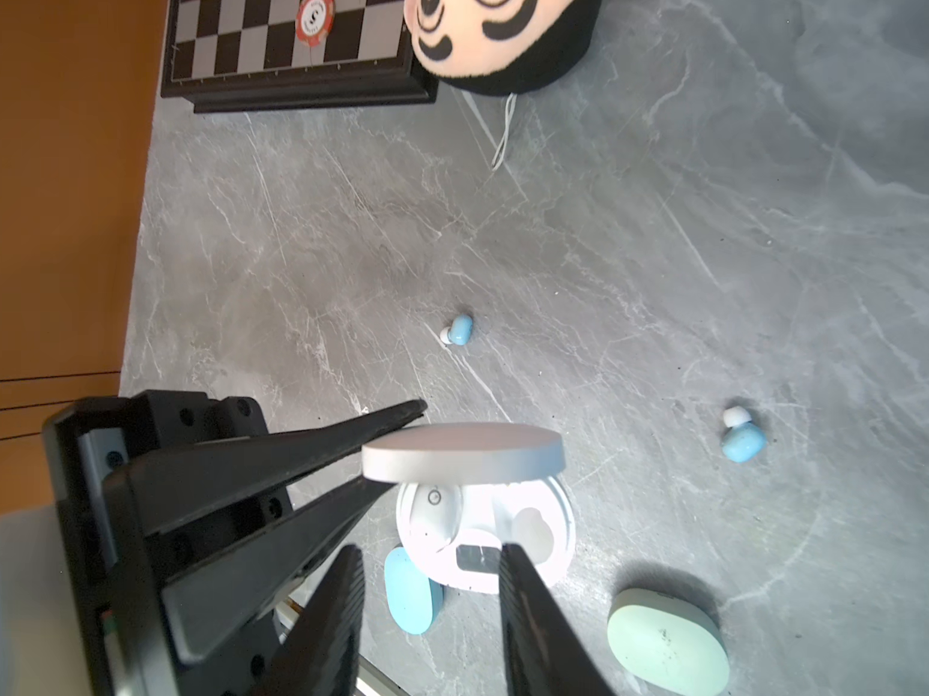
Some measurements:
[request] Plotting raw top-origin pixel (x, y) centers on a standard y-up chart, which point sits nearer the chart's top, the poker chip located at [315, 16] or the lid located at [463, 460]?
A: the lid B: the poker chip
[reply] A
[request] Is this statement false or true: the poker chip located at [315, 16] is not to the right of the lid located at [463, 460]?
A: true B: false
[reply] A
[request] When painting this scene from back to front, would the poker chip located at [315, 16] be painted before the lid located at [463, 460]?
A: yes B: no
[reply] A
[request] If only the right half of the picture were blacked out, would the poker chip located at [315, 16] be mostly blacked out too?
A: no B: yes
[reply] A
